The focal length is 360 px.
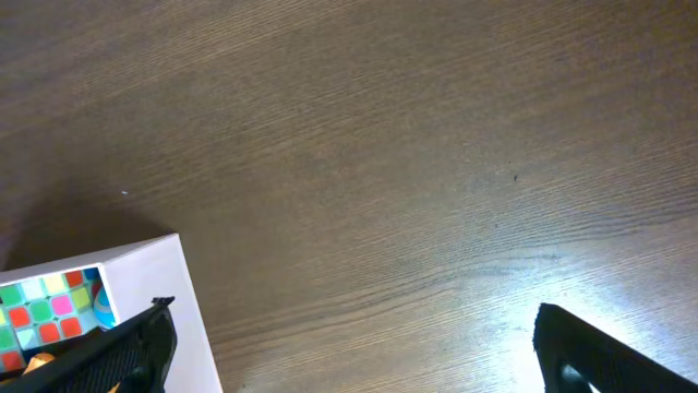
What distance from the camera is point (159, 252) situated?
0.299 metres

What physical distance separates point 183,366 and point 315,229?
159mm

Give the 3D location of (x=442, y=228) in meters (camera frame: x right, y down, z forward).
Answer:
(0.089, 0.031, 0.326)

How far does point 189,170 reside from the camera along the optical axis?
0.328 metres

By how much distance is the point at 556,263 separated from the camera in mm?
325

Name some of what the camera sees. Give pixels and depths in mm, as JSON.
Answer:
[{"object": "cube", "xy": [44, 311], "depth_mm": 282}]

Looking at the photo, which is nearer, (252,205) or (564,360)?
(564,360)

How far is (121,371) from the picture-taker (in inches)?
2.93

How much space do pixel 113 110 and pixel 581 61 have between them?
42.4 cm

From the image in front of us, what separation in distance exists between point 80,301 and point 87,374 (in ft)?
0.927

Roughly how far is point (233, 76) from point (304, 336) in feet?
0.825

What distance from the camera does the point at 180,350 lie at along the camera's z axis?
0.295m

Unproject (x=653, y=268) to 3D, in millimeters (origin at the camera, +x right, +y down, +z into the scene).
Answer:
(284, 67, 323)

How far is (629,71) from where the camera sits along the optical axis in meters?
0.308

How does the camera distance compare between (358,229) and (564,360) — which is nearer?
(564,360)

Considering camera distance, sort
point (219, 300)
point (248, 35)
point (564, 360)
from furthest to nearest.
point (219, 300) → point (248, 35) → point (564, 360)

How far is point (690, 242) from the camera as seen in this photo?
0.320 meters

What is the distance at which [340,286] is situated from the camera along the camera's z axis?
0.334 m
